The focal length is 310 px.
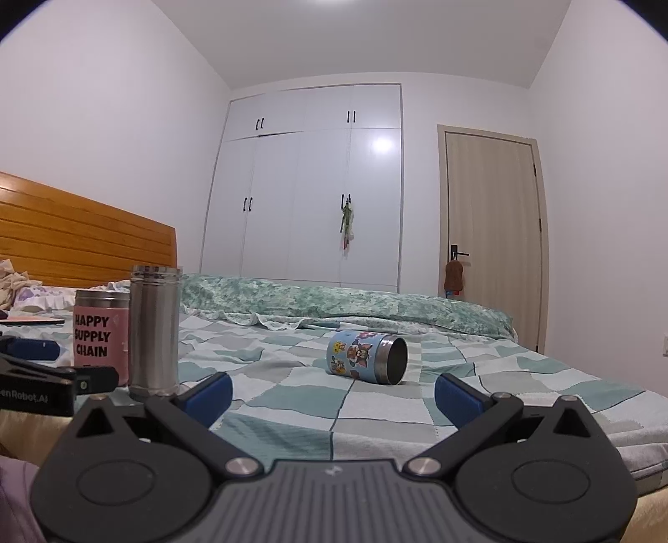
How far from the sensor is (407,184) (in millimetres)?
2270

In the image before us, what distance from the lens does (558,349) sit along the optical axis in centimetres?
181.9

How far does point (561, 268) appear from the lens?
1864 millimetres

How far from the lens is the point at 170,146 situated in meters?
2.000

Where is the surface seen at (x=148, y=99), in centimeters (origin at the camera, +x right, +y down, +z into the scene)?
(-137.5, -149.9, 161.9)

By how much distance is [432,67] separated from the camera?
216.7 centimetres

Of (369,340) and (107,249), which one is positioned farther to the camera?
(107,249)

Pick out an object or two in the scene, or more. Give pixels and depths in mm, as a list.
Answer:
- upright steel flask [155, 332]: 285 mm
- checked bedspread [376, 407]: 337 mm

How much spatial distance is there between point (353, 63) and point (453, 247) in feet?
6.434

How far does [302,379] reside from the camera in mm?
449

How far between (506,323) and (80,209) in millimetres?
2201

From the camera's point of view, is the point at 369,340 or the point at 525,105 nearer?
the point at 369,340

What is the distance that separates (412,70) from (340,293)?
98.03 inches

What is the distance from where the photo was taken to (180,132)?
2.061 m

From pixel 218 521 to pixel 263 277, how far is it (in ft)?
8.268

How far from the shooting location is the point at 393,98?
2312 millimetres

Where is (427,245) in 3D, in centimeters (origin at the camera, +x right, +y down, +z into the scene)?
(69.6, -42.2, 223.0)

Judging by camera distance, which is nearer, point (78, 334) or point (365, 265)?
point (78, 334)
